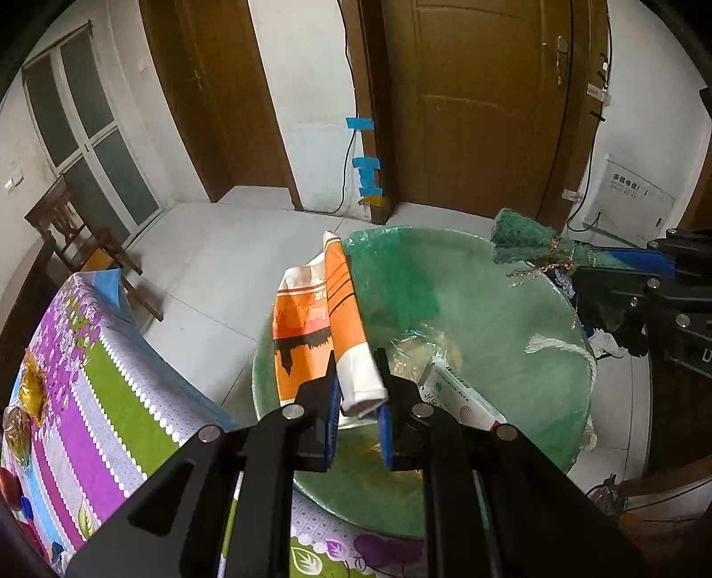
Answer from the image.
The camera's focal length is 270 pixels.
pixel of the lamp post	not found
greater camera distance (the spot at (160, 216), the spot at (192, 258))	the spot at (160, 216)
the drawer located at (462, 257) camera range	not in frame
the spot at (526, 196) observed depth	44.2 inches
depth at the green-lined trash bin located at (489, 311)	10.1 inches
